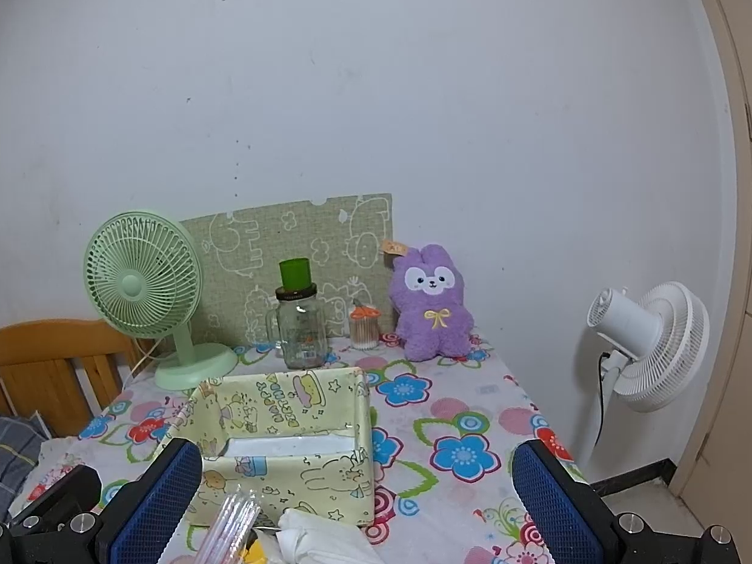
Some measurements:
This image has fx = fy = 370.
Q1. Tell me how wide the purple plush rabbit is.
A1. 119 millimeters

Q2. Measure how far the purple plush rabbit @ (435, 323) and the white floor fan @ (657, 337) are from each other.
A2. 467 millimeters

Q3. the white cloth vs the white floor fan, which is further away
A3. the white floor fan

